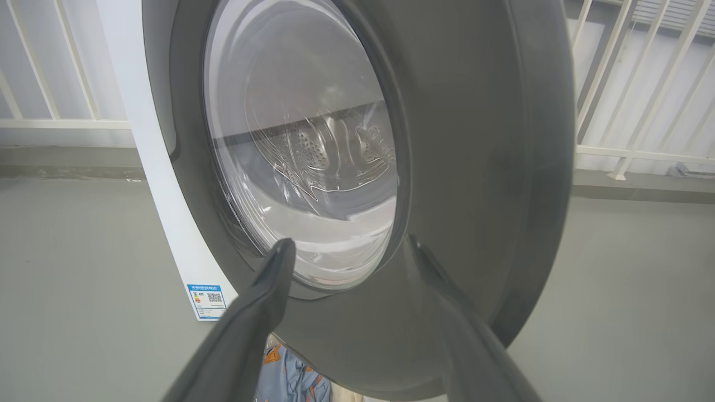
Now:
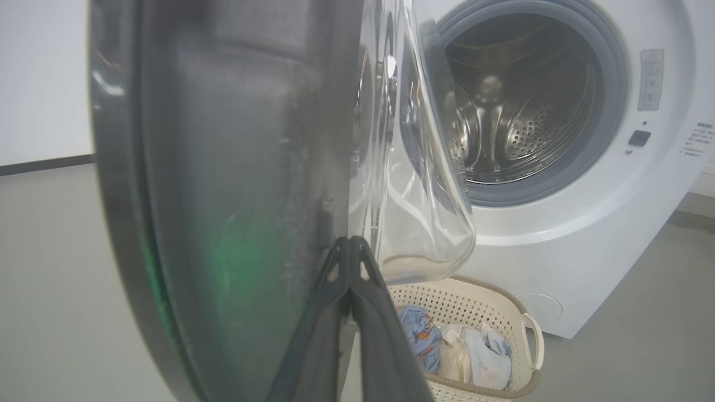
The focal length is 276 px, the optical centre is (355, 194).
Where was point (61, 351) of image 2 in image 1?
out of view
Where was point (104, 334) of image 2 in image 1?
out of view
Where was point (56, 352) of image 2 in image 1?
out of view
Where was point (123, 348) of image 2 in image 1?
out of view
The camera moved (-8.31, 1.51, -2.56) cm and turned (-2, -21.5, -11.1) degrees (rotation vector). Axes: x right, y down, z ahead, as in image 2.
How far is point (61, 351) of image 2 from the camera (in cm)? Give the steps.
Same point in image 1: out of view, so can't triangulate
Depth by eye ≈ 51.1 cm
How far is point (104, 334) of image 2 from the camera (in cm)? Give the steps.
Same point in image 1: out of view, so can't triangulate
Depth by eye ≈ 55.1 cm
